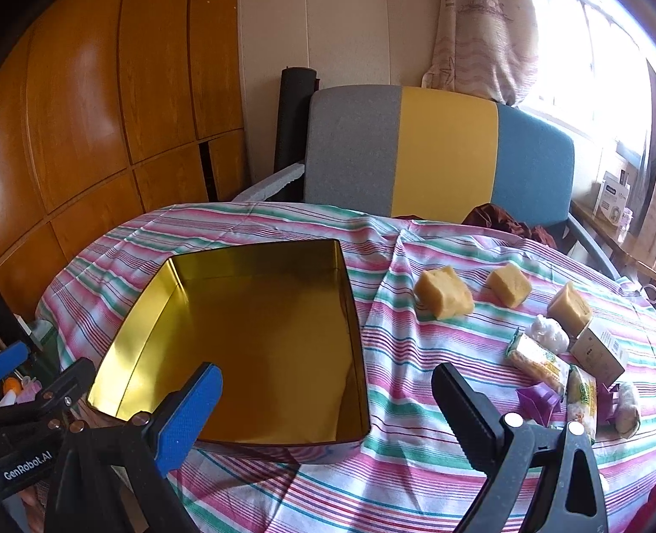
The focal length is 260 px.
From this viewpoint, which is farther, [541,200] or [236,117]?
[236,117]

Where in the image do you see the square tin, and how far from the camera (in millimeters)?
(141, 309), 283 millimeters

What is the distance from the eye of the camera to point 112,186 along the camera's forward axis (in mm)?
671

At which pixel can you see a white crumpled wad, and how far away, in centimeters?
[549, 330], 24.0 centimeters

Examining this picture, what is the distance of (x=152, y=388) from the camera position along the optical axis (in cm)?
22.5

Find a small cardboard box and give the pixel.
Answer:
(598, 351)

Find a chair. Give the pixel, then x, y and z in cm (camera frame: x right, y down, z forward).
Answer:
(443, 155), at (42.1, -41.4, 83.6)

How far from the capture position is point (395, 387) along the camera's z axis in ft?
0.759

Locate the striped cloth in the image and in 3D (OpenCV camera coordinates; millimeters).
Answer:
[396, 491], at (56, 180, 147)

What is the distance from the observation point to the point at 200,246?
1.606 ft

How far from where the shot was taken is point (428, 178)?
88.8cm

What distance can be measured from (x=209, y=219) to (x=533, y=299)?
0.707 metres

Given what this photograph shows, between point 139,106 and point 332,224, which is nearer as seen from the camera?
point 332,224

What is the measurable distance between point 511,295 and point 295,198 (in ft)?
3.231

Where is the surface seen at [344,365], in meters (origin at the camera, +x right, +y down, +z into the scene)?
(0.017, 0.104, 0.261)

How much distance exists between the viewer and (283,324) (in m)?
0.311

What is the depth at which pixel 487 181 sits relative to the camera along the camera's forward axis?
802 mm

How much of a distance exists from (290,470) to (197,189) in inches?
48.87

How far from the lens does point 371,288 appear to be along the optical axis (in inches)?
13.95

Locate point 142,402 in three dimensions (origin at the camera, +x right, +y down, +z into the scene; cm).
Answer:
(-20.9, 14.7, 20.8)

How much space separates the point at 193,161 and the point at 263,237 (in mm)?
859

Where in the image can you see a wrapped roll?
(628, 409)

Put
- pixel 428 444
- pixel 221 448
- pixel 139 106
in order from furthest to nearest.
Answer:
pixel 139 106
pixel 428 444
pixel 221 448
